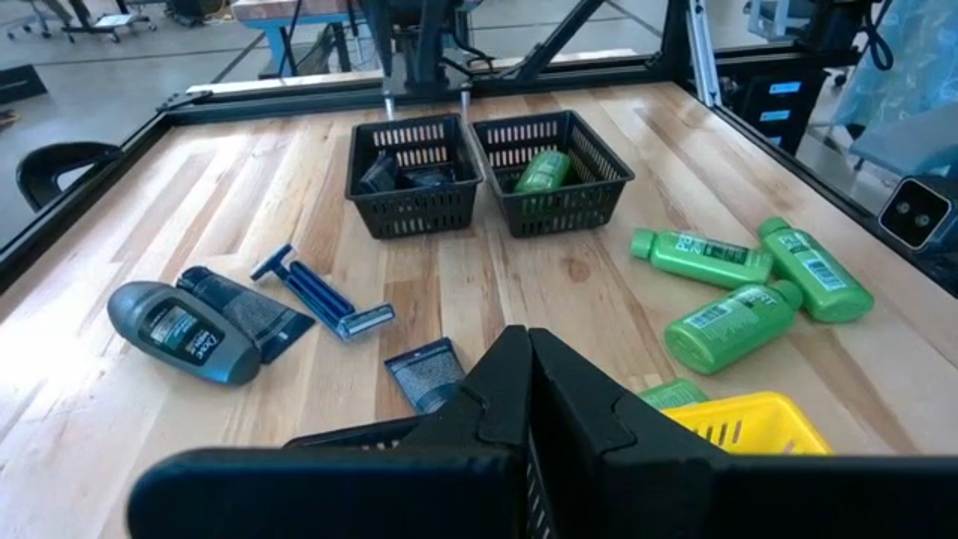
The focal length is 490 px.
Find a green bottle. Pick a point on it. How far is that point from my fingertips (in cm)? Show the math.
Where the fingertips would meet: pixel (526, 358), depth ~ 11.0 cm
Green bottle: pixel (840, 301), depth ~ 31.2 cm
Forward = object depth - fingertip depth = 31.2 - 11.0 = 20.2 cm
Right of the fingertips ~ 22.3 cm
Down from the fingertips ~ -0.1 cm
Straight-line distance = sqrt(forward**2 + right**2 + down**2) = sqrt(20.2**2 + 22.3**2 + (-0.1)**2) = 30.1 cm
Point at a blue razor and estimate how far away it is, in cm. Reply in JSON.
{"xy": [321, 298], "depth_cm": 35.8}
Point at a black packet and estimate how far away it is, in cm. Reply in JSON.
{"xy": [264, 319], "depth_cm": 34.2}
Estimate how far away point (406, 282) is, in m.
0.383
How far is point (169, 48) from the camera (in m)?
4.442
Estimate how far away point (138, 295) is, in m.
0.320
